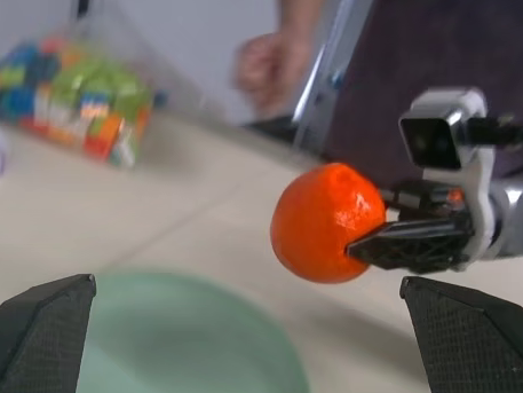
Compared to 40 millimeters, is the fruit at (329,207) wider?
Options: Yes | No
Yes
Depth of the fruit at (329,207) from the viewer?
Options: 140 millimeters | 277 millimeters
277 millimeters
